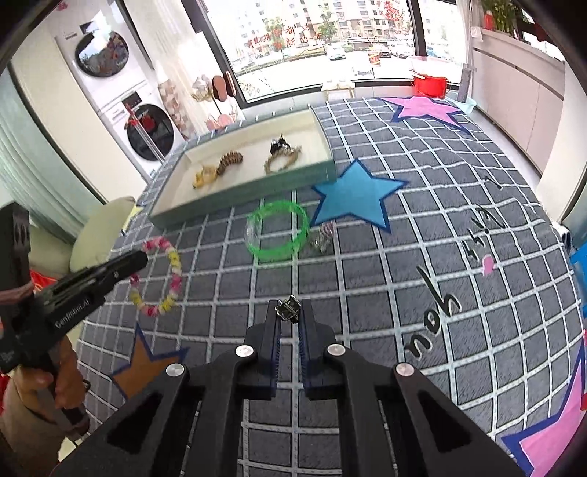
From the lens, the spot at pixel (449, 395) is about 11.3 centimeters away.
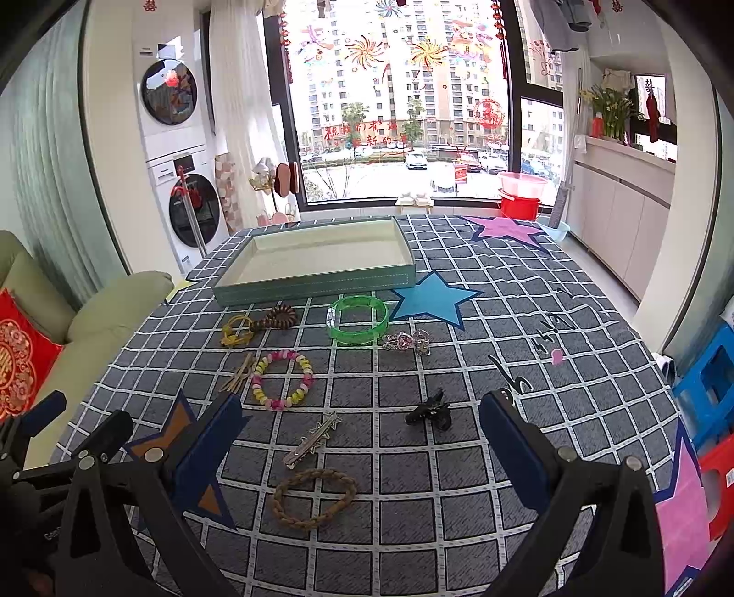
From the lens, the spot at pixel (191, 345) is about 32.1 centimeters away.
